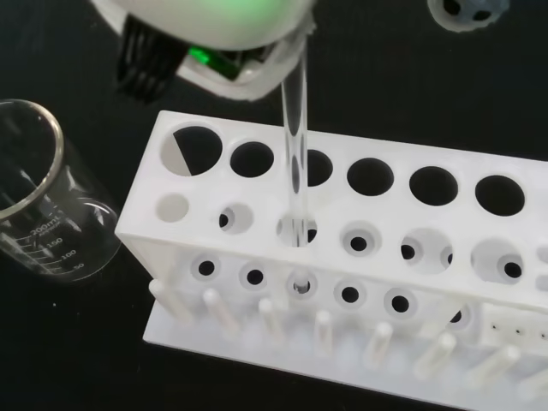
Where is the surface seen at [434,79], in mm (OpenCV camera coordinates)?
(112, -90, 371)

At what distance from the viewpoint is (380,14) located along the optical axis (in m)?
0.402

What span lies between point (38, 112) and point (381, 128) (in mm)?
212

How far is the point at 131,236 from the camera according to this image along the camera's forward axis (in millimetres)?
239

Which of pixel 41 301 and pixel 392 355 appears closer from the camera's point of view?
pixel 392 355

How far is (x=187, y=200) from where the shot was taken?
0.244 meters

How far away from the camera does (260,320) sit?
11.74 inches

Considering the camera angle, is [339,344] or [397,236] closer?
[397,236]

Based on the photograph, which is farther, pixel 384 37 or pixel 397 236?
pixel 384 37

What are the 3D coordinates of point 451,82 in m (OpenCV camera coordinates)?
(0.123, -0.087, 0.369)

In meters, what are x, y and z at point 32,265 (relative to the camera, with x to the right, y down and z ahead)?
(-0.135, 0.033, 0.294)

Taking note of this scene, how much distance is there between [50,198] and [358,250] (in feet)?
0.567

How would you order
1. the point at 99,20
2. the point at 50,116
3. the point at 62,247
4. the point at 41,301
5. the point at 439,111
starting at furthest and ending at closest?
the point at 99,20, the point at 439,111, the point at 41,301, the point at 62,247, the point at 50,116

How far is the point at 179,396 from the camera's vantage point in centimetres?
28.8

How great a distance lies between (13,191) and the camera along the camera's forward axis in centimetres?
29.6

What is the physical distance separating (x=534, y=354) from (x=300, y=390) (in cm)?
12.3

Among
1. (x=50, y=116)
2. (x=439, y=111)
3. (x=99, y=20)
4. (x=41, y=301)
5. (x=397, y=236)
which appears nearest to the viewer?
(x=397, y=236)

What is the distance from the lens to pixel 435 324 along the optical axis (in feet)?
0.842

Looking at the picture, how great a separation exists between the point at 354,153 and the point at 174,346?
0.150 meters

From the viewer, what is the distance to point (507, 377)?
273mm

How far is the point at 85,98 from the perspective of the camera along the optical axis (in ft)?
1.272

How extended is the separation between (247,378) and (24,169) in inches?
6.70

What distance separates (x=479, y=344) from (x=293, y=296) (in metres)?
0.102
